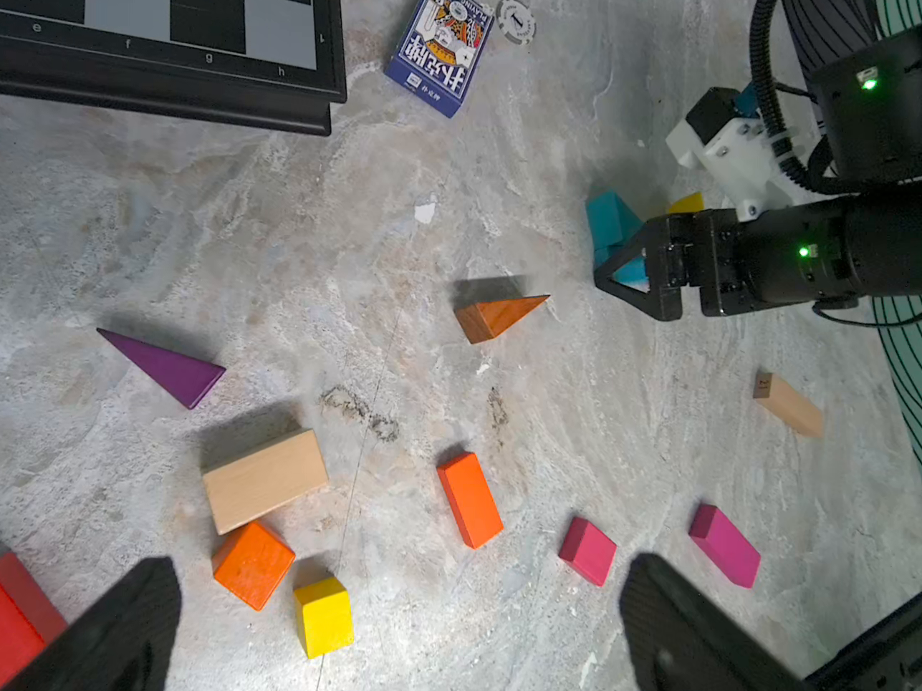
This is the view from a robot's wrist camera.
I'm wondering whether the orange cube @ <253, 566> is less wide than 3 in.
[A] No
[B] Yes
[B] Yes
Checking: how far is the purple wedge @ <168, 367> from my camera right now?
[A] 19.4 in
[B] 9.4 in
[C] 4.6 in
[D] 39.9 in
[B] 9.4 in
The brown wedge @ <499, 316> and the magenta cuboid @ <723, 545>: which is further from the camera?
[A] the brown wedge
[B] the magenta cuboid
[B] the magenta cuboid
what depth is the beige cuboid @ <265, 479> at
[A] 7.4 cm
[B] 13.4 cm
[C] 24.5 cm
[C] 24.5 cm
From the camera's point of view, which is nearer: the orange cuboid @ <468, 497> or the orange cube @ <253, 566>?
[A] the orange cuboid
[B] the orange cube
[B] the orange cube
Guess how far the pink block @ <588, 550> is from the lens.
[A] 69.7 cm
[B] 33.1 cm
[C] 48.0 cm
[B] 33.1 cm
